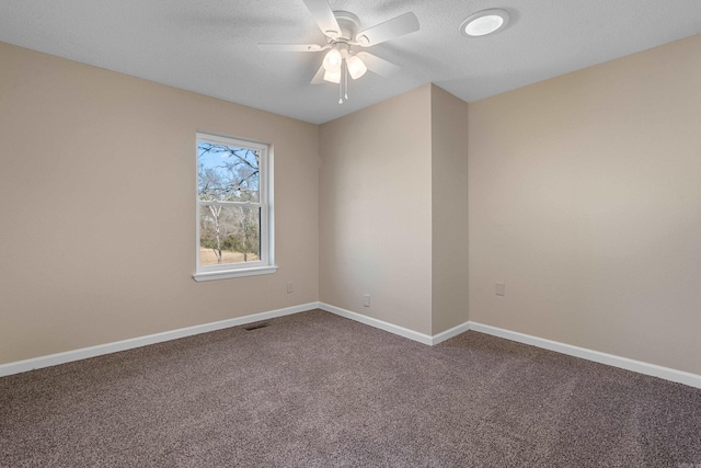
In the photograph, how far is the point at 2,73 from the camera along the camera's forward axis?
2.33 metres

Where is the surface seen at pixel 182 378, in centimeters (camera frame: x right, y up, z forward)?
(-122, -105, 232)

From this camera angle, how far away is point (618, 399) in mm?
2033

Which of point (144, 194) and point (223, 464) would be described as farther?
point (144, 194)

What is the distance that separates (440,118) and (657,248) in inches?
77.9

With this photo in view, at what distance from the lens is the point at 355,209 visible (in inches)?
149

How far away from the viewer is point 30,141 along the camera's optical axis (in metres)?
2.43

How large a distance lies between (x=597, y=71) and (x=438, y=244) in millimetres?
1891

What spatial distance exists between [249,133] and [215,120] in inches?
14.9

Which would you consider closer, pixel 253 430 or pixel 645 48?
pixel 253 430

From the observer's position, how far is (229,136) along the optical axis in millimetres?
3512

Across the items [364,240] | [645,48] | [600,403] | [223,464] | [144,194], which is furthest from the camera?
[364,240]

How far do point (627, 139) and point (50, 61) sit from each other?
4517 millimetres

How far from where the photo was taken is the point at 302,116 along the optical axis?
3.94 meters

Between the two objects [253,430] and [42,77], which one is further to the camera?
[42,77]

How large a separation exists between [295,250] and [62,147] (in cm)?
238

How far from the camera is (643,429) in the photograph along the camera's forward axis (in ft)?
5.71

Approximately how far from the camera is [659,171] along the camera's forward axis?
2332mm

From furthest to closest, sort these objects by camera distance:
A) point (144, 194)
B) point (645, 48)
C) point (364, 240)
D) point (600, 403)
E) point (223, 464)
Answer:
point (364, 240)
point (144, 194)
point (645, 48)
point (600, 403)
point (223, 464)

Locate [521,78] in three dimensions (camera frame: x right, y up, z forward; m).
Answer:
(1.53, 1.39, 2.85)

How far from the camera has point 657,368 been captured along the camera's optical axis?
7.65ft

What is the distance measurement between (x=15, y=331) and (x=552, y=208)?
4.43m

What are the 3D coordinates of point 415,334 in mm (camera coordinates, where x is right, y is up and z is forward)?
(632, -977, 3102)
